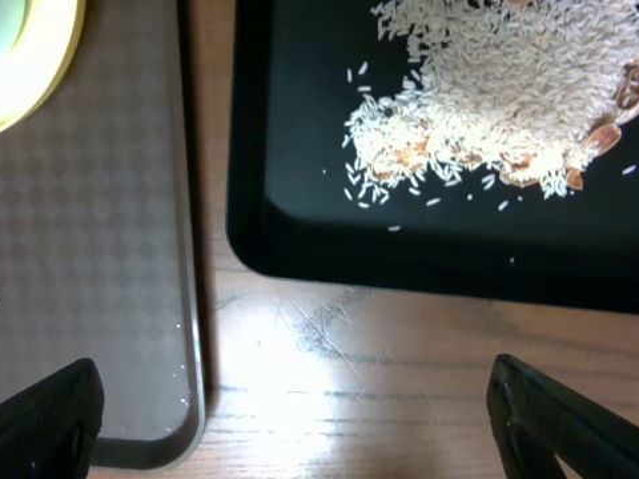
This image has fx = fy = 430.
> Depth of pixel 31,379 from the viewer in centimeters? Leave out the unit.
28
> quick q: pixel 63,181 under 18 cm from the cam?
No
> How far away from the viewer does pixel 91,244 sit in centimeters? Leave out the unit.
26
